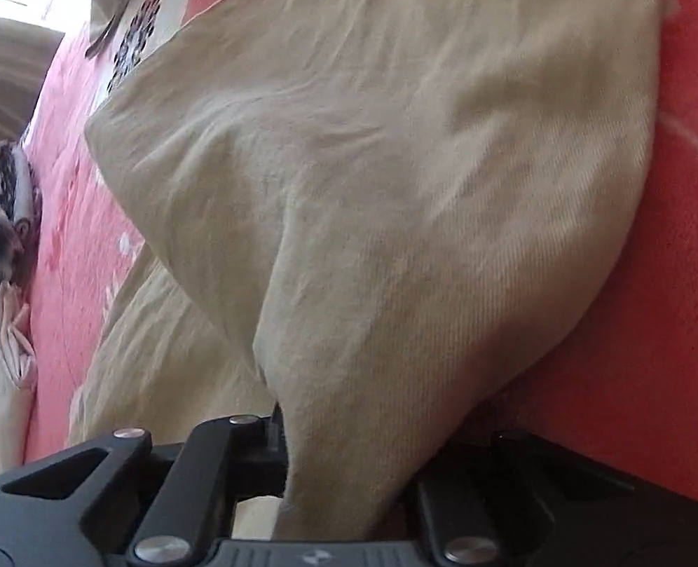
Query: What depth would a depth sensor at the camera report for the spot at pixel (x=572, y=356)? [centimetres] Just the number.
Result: 10.3
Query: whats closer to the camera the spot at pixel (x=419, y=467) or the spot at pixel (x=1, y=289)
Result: spot at pixel (x=419, y=467)
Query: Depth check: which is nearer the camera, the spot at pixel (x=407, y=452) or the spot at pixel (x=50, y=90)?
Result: spot at pixel (x=407, y=452)
